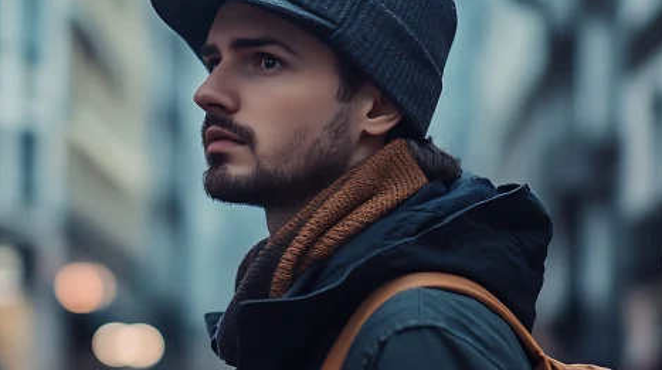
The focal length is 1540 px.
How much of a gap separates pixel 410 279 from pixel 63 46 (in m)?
37.6

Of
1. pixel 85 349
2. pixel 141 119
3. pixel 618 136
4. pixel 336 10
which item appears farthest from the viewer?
pixel 141 119

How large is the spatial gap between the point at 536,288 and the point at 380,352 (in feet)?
1.30

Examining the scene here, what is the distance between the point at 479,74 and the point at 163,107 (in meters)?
14.4

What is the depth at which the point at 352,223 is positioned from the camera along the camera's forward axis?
2.28 m

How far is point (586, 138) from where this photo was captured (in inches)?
633

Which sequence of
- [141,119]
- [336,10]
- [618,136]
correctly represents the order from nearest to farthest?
[336,10]
[618,136]
[141,119]

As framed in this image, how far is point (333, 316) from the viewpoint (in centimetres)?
216

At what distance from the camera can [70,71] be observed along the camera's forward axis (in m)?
40.2

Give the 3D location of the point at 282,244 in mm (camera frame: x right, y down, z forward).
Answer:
(-75, 92, 2384)

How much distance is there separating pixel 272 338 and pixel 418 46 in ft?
1.94

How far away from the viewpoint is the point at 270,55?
2.47m

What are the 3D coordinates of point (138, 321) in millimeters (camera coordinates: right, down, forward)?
(-6602, 4661, 52621)

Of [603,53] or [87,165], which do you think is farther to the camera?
[87,165]

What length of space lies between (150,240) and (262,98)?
211 feet

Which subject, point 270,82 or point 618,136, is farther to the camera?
point 618,136

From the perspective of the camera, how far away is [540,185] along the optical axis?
34.4 metres

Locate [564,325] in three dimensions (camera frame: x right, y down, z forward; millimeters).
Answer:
(1518, 912, 10063)

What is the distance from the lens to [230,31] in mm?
2483

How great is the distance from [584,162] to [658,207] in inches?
230

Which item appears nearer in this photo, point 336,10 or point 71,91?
point 336,10

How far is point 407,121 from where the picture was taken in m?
2.52

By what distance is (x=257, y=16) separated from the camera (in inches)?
97.4
